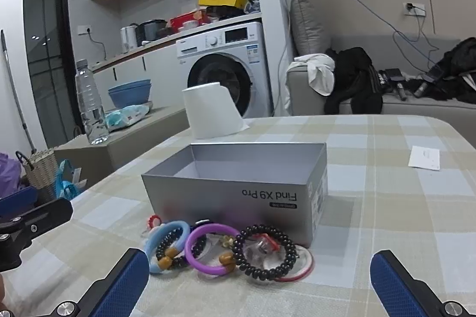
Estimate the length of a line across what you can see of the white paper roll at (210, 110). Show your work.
Physical size ~ 11.3 cm
Edge pixels: (187, 117), (234, 104)
Size in pixels = sqrt((234 - 187)**2 + (117 - 104)**2) = 49 px
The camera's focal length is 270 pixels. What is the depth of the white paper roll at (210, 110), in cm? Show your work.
Distance from the camera = focal length * physical size / size in pixels = 270 * 11.3 / 49 = 62.3 cm
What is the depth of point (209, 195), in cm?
24.3
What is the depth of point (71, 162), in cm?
61.8
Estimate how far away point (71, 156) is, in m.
0.609
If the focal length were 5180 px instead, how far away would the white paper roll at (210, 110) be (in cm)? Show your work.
Distance from the camera = focal length * physical size / size in pixels = 5180 * 11.3 / 49 = 1194.6 cm
